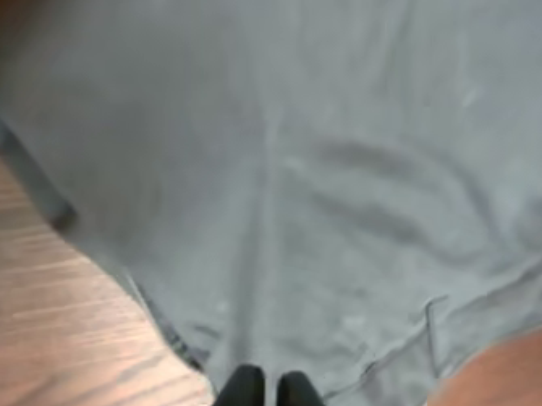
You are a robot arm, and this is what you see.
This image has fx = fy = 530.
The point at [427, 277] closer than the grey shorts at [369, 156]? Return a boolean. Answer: false
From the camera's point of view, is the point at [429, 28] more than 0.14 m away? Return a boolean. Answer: true
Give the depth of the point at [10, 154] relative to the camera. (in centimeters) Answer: Roughly 18.2 cm from the viewpoint.
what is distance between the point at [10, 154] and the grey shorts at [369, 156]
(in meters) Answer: Looks like 0.140 m.
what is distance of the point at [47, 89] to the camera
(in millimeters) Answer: Its depth is about 175 mm.
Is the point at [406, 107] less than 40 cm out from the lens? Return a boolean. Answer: true
